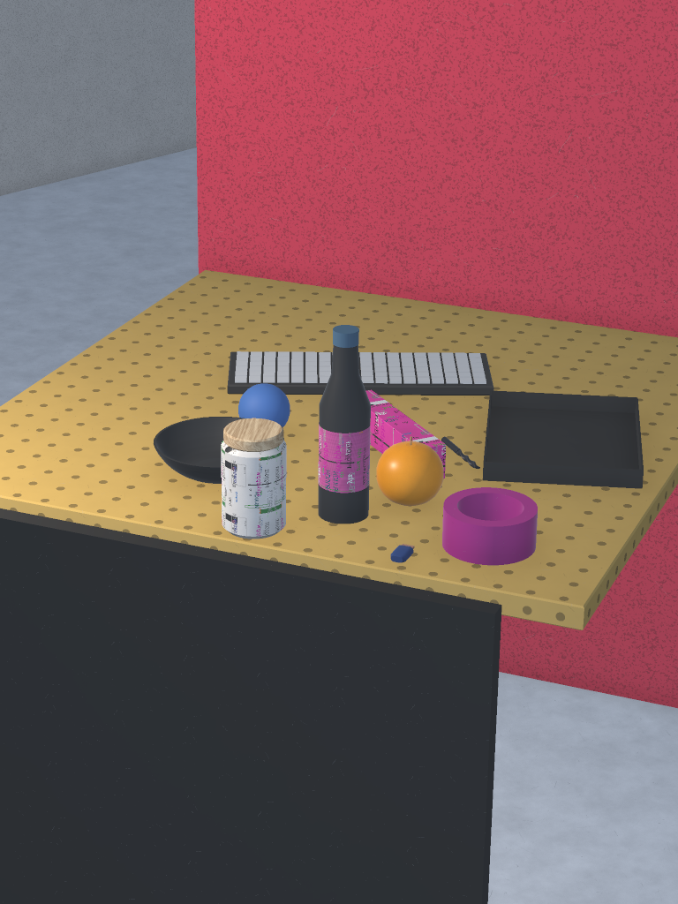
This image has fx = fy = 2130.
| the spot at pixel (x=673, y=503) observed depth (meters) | 3.19 |
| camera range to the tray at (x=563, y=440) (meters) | 2.72 |
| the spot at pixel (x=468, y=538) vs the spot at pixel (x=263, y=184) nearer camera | spot at pixel (x=468, y=538) |
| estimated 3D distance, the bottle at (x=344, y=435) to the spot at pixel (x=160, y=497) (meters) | 0.26 |
